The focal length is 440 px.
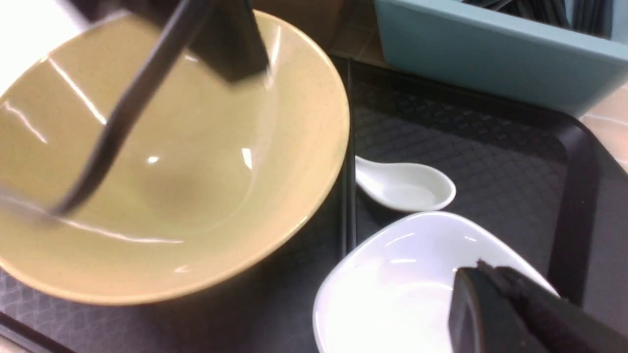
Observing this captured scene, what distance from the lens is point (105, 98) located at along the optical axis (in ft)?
0.94

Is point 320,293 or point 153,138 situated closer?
point 320,293

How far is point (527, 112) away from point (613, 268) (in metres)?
0.14

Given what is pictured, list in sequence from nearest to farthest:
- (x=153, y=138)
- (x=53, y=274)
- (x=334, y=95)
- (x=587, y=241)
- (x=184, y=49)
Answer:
1. (x=184, y=49)
2. (x=53, y=274)
3. (x=334, y=95)
4. (x=587, y=241)
5. (x=153, y=138)

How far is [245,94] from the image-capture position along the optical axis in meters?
0.31

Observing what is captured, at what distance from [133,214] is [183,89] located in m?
0.10

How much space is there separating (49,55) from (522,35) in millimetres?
296

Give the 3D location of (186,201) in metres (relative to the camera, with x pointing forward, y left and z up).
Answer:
(0.311, 0.096, -0.012)

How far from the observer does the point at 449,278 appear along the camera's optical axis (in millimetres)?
287

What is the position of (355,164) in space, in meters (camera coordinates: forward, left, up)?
(0.339, -0.025, 0.015)

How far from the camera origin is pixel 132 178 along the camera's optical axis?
0.31 metres

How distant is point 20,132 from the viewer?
0.26 meters

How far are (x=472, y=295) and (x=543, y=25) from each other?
0.850 feet

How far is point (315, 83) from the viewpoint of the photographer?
26.4 centimetres

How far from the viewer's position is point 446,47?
13.41 inches

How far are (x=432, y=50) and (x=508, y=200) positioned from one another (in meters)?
0.13

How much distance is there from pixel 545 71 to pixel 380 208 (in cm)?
15.3

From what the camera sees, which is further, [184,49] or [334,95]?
[334,95]

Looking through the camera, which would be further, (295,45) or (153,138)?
(153,138)

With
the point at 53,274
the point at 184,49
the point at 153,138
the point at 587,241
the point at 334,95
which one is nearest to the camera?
the point at 184,49

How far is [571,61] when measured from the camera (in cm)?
30.0

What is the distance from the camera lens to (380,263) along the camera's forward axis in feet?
0.93

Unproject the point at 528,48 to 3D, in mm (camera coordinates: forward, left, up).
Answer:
(305, -140, 93)
